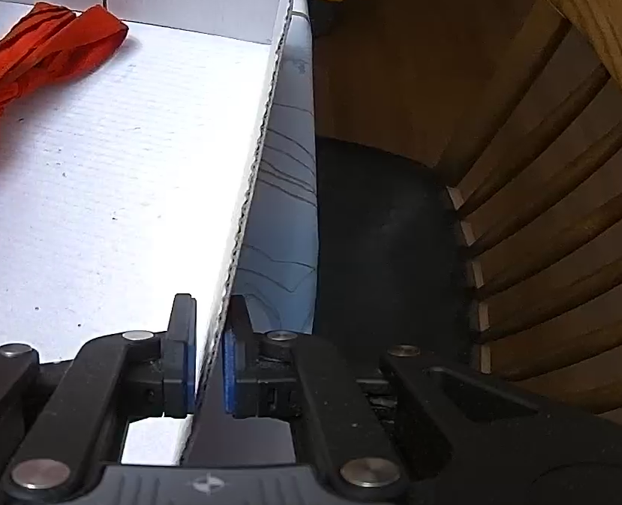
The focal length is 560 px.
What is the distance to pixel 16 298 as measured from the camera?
0.693 feet

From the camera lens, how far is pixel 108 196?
237 millimetres

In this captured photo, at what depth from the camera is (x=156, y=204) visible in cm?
23.9

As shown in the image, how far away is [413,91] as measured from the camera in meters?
1.300

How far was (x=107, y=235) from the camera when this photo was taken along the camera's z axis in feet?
0.754

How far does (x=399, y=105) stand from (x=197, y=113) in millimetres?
1085

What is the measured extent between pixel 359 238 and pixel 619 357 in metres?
0.806

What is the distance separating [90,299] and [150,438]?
0.063m

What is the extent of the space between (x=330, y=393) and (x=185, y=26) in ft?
0.807

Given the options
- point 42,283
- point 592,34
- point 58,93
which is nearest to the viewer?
point 42,283

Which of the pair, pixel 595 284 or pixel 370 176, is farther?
pixel 370 176

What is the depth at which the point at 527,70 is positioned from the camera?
486mm

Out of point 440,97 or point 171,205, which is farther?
point 440,97

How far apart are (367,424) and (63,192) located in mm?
205

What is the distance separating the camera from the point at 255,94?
269 millimetres

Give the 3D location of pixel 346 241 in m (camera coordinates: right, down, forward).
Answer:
(0.040, -0.012, 0.628)

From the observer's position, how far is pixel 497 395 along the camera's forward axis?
8.4cm

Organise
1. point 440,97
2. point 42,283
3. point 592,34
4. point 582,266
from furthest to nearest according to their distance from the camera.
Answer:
point 440,97 > point 582,266 > point 592,34 > point 42,283

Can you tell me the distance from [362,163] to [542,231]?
2.026 feet

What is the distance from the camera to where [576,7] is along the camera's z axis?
15.97 inches

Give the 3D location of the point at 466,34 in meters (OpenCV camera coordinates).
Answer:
(0.450, -0.583, 1.428)

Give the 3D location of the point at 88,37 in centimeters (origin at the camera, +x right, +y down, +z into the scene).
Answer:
(-10.9, -10.6, 24.5)

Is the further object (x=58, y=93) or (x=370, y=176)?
(x=370, y=176)
